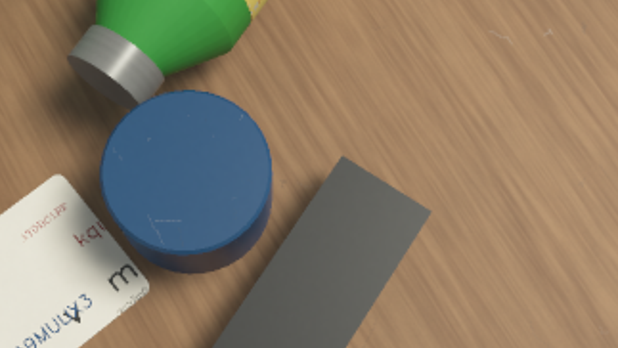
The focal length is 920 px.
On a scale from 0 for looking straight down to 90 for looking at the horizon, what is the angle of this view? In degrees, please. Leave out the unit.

16

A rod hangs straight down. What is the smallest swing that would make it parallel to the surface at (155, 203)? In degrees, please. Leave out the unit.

90

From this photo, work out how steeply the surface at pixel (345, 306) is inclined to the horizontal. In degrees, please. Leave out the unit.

0

